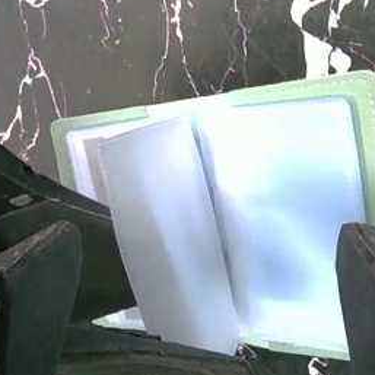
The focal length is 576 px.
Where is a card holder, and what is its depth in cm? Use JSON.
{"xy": [275, 199], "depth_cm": 21.1}
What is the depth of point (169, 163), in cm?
21.1
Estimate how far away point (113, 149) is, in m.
0.188
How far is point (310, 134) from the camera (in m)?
0.199
